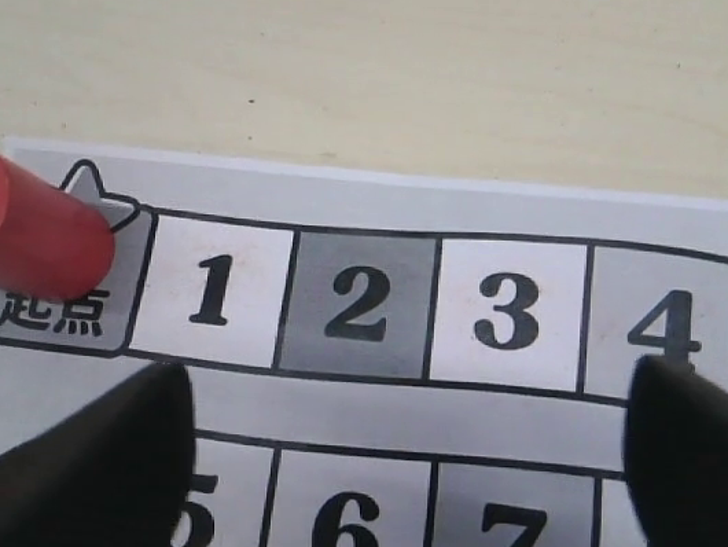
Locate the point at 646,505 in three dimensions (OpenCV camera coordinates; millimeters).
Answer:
(46, 38, 112)

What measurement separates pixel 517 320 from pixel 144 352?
0.379 ft

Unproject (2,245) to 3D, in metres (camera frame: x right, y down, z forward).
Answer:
(-0.090, -0.007, 0.174)

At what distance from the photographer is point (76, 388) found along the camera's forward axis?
0.707 ft

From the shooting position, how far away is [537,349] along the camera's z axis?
202 millimetres

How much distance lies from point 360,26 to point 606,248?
0.111m

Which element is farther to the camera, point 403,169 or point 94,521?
point 403,169

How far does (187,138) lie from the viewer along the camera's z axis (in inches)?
9.04

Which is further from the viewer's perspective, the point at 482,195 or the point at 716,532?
the point at 482,195

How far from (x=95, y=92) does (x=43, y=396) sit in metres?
0.103

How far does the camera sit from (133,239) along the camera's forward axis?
22.4 centimetres

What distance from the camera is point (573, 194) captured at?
210 mm

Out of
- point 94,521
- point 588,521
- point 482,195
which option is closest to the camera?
point 94,521

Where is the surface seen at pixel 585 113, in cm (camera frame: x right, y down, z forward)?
(7.2, -5.2, 21.6)

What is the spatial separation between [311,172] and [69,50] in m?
0.099

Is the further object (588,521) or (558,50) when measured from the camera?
(558,50)

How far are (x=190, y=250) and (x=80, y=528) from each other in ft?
0.474

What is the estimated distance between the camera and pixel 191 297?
0.715 ft

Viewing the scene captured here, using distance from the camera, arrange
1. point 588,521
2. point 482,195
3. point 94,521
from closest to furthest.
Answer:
point 94,521
point 588,521
point 482,195

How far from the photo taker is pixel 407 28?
229mm

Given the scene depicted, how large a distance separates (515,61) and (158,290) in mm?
139

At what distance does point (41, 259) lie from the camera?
0.190 meters

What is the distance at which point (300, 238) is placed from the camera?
0.715 ft
